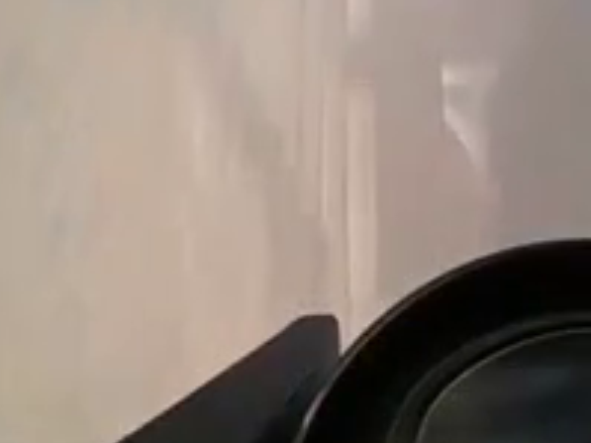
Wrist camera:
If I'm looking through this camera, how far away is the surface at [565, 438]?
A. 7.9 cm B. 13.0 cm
A
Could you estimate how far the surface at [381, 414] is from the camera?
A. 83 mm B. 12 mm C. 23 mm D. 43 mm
A
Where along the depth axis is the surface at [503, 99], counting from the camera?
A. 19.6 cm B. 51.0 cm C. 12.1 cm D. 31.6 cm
D
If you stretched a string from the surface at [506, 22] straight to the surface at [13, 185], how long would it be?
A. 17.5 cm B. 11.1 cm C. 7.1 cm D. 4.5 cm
A
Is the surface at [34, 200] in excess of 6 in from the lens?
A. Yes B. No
A
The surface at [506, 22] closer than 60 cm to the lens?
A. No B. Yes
B
